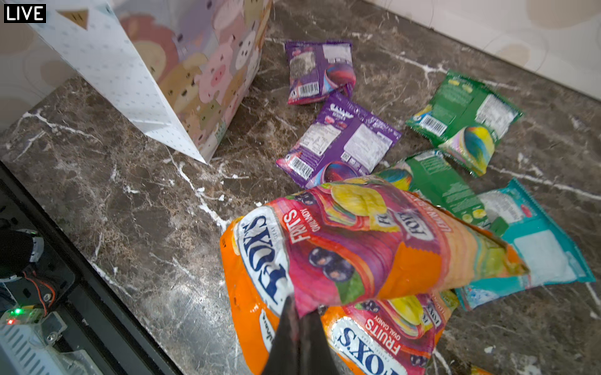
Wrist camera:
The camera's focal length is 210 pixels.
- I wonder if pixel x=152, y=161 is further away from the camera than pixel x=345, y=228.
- yes
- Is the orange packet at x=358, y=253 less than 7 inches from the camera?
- yes
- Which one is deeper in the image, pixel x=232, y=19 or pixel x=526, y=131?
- pixel x=526, y=131
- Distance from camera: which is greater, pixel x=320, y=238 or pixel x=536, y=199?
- pixel x=536, y=199
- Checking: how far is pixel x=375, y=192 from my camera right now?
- about 5.3 inches
